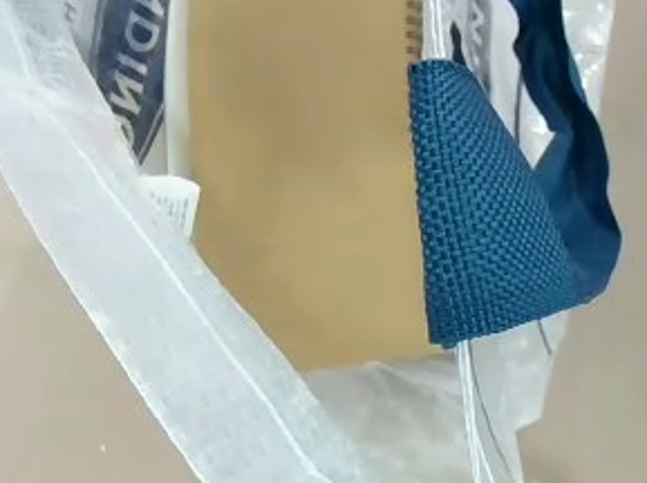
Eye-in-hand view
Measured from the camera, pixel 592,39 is 400 millimetres away.
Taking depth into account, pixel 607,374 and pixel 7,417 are 332 millimetres apart.
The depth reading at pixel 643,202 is 390 millimetres.
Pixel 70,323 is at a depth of 443 millimetres.
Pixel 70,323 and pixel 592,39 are 321 millimetres apart.
